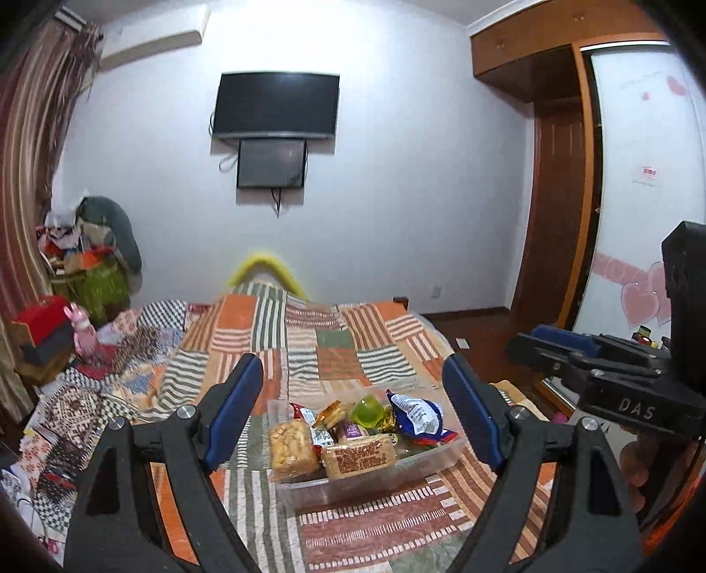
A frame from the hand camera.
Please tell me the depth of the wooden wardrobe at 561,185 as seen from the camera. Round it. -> About 1.55 m
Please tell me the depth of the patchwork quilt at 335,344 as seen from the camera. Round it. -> About 0.75 m
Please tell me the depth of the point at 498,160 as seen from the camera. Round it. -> About 1.80 m
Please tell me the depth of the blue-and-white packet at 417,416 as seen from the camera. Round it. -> About 0.31 m
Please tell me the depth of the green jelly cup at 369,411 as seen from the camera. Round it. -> About 0.37 m
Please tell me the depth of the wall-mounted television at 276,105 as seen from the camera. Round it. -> About 1.26 m
